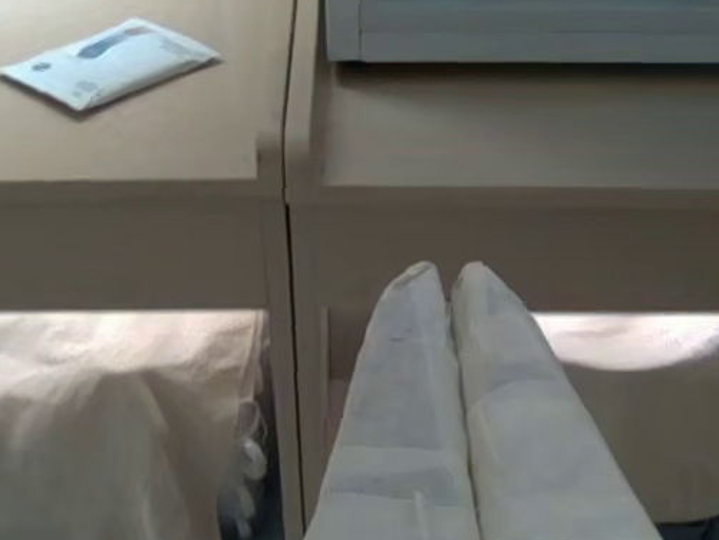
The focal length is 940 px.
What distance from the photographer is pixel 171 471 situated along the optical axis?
32.99 inches

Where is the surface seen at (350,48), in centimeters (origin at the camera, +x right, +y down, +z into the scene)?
(-0.7, -14.7, 64.4)

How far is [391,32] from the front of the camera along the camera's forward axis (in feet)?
2.097

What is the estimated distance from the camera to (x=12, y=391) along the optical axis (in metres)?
0.838

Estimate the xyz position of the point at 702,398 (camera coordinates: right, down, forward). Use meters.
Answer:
(0.306, 0.116, 0.828)

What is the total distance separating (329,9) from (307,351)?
22.8cm

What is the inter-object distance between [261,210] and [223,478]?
0.389 meters

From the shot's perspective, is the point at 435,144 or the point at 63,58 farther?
the point at 63,58

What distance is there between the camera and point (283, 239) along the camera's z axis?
23.03 inches

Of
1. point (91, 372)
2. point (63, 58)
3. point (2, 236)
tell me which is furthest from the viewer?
point (91, 372)

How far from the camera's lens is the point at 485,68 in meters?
0.674

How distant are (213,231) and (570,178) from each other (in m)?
0.217

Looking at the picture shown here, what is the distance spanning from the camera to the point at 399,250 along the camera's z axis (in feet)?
1.922

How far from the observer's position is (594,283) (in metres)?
0.607

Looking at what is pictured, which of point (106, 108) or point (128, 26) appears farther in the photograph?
point (128, 26)

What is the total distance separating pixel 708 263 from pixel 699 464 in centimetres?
33.3

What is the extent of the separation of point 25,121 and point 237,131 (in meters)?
0.136

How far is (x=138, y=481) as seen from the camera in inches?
32.74

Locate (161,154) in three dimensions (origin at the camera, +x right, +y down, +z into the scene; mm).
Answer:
(-120, -68, 573)

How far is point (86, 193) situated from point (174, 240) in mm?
59

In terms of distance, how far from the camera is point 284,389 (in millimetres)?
670

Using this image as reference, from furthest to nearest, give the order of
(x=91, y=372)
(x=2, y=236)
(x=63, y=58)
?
(x=91, y=372) → (x=63, y=58) → (x=2, y=236)

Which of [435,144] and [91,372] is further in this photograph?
[91,372]
